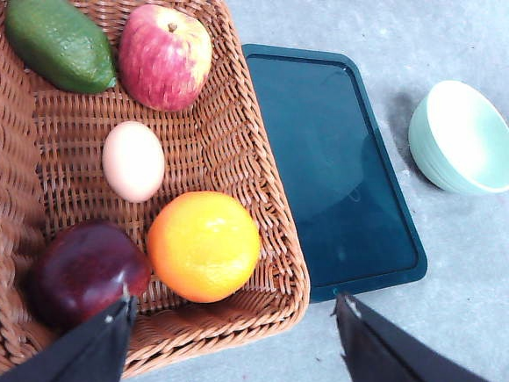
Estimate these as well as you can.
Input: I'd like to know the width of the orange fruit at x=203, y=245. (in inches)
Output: Approximately 2.9 inches
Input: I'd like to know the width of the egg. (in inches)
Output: Approximately 1.7 inches
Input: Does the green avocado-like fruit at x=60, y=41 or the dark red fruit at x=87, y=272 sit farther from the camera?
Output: The green avocado-like fruit
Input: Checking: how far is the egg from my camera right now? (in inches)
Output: Approximately 10.9 inches
